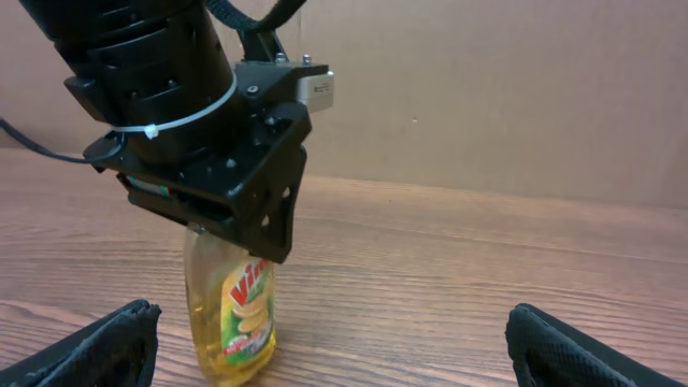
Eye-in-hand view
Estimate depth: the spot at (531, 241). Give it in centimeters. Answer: 47 cm
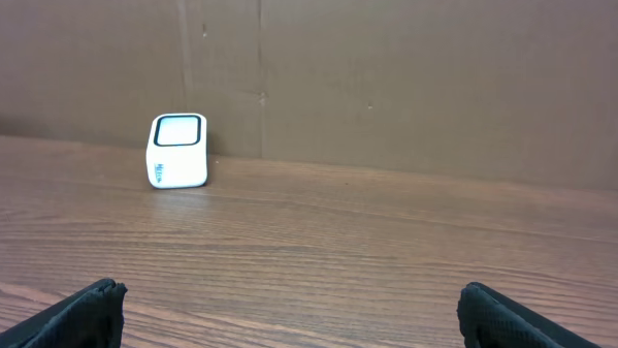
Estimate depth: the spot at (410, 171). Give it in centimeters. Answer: 62 cm
